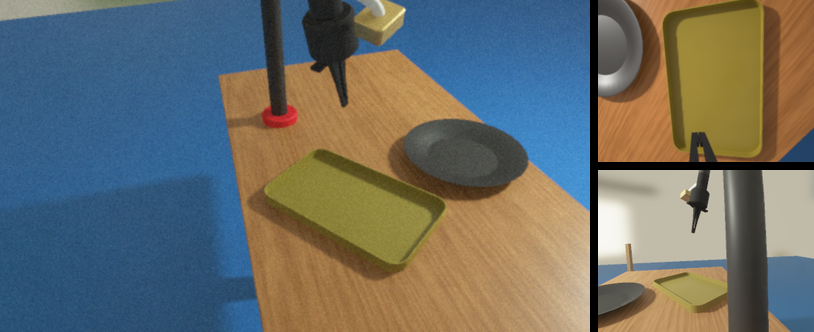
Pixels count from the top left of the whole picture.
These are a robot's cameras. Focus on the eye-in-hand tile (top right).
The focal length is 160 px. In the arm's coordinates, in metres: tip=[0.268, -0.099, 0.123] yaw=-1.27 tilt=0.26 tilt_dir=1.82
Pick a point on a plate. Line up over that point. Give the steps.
Plate: at (598, 42)
Where the gripper would land: (716, 91)
Gap right in the picture ~ -0.283 m
Gap up in the picture ~ 0.113 m
Picture right, in the arm's axes = (cos(yaw), sin(yaw)) = (cos(-1.27), sin(-1.27)) = (0.296, -0.955)
Picture up, in the arm's axes = (-sin(yaw), cos(yaw)) = (0.955, 0.296)
Move = gap right * picture right + gap up * picture up = -0.283 * (0.296, -0.955) + 0.113 * (0.955, 0.296) = (0.024, 0.304) m
Target = tip + move = (0.268, -0.099) + (0.024, 0.304) = (0.292, 0.205) m
Distance to move = sqrt(0.024**2 + 0.304**2) = 0.305 m
Lined up before the move (within 0.02 m)? 0.305 >= 0.02, so no
